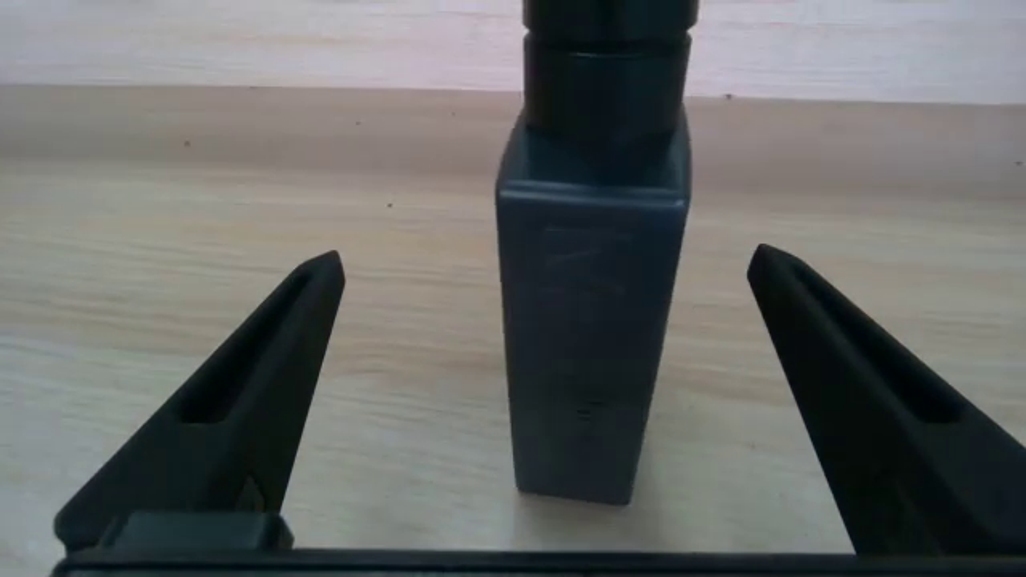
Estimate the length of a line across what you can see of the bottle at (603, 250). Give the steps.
Physical size ≈ 3.4 cm
Edge pixels: (500, 246), (679, 253)
Size in the image = √((679 - 500)² + (253 - 246)²) = 179 px
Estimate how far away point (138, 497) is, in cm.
6.3
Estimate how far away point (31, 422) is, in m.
0.20
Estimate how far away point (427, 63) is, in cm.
40.3
